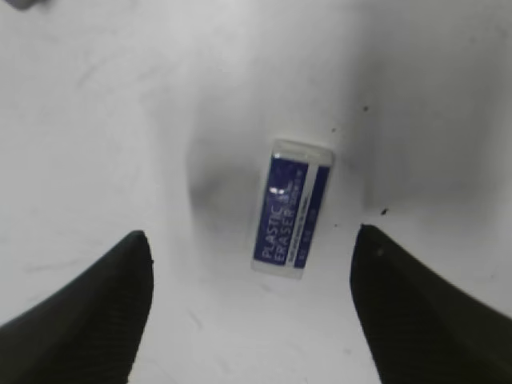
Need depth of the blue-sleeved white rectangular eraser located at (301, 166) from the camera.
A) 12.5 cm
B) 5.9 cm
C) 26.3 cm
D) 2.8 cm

A

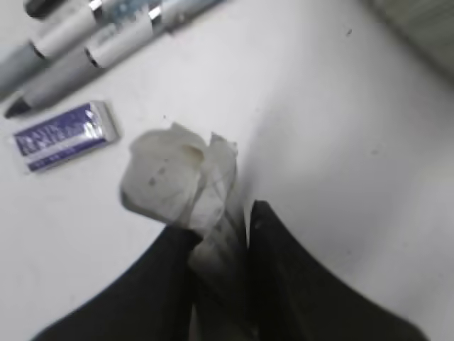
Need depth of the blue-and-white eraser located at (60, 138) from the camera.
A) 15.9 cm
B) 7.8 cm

A

